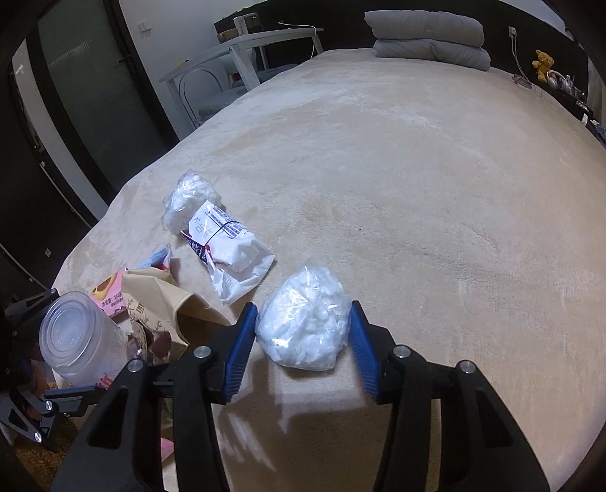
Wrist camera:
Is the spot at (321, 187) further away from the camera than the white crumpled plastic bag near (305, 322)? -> Yes
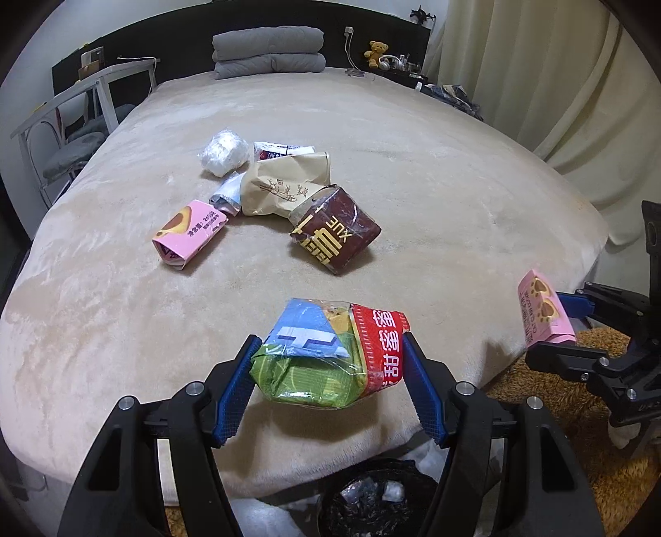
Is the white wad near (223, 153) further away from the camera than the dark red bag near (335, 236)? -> Yes
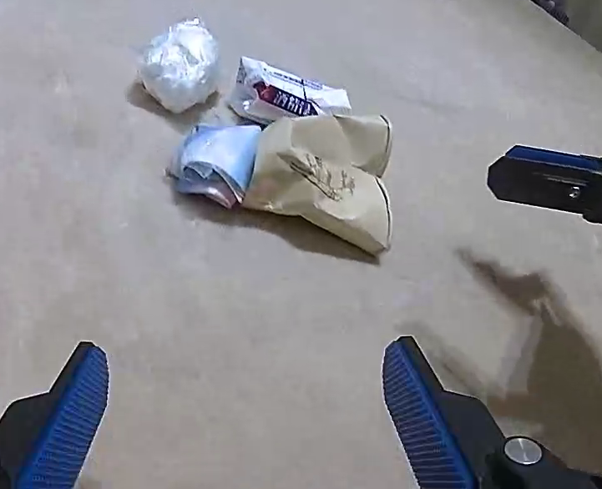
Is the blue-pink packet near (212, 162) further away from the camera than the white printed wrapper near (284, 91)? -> No
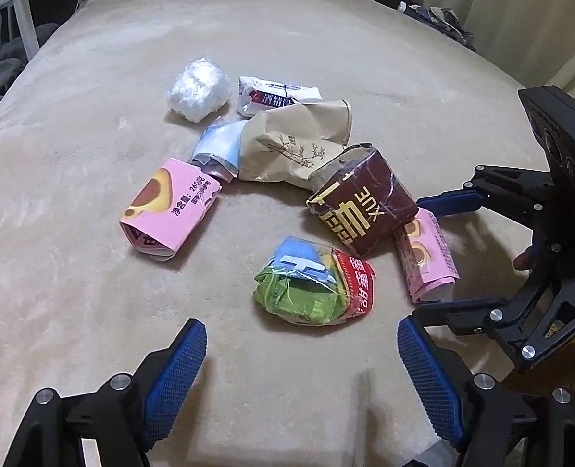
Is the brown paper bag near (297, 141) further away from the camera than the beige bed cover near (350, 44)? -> No
